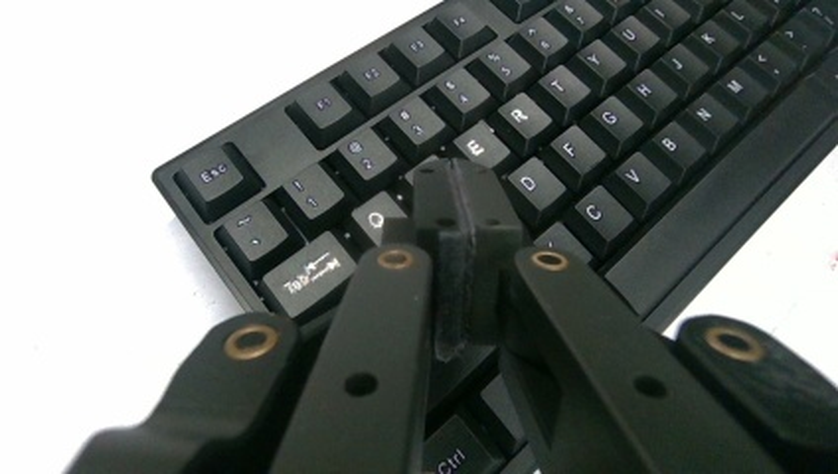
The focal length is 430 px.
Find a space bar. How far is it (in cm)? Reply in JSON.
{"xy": [647, 271], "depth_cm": 12.0}
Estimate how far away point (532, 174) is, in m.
0.126
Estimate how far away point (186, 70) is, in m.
0.156
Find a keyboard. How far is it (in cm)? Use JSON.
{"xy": [641, 111], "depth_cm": 14.0}
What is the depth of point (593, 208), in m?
0.124
